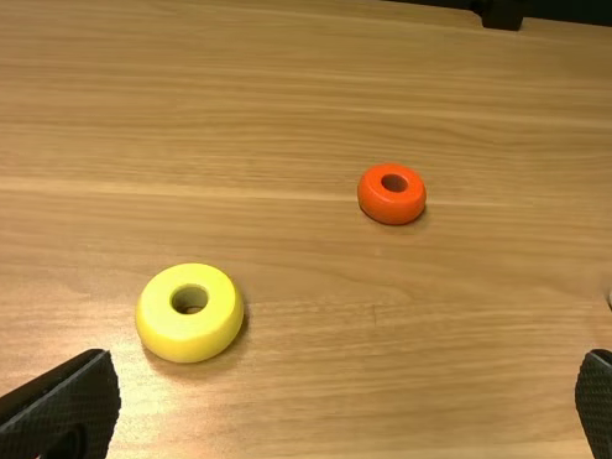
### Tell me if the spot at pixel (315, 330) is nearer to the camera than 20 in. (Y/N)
Y

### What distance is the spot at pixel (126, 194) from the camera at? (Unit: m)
Looks like 0.299 m.

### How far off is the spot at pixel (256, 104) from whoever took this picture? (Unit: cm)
The spot at pixel (256, 104) sits about 37.9 cm away.

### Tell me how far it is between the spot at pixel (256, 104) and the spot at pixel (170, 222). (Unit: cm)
Somewhere around 13.8 cm.

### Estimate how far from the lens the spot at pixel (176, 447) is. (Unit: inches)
Close to 7.9 in.

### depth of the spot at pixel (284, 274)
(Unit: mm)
Maybe 267 mm.

